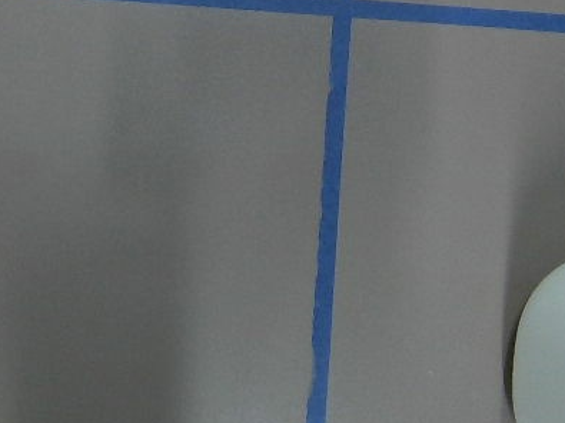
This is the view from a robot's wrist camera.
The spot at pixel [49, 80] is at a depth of 34.2 cm.
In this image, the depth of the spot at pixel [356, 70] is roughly 35.4 cm.
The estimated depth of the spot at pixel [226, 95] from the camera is 34.9 cm.
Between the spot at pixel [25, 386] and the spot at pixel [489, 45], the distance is 30.5 cm.
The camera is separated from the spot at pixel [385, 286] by 35.6 cm.
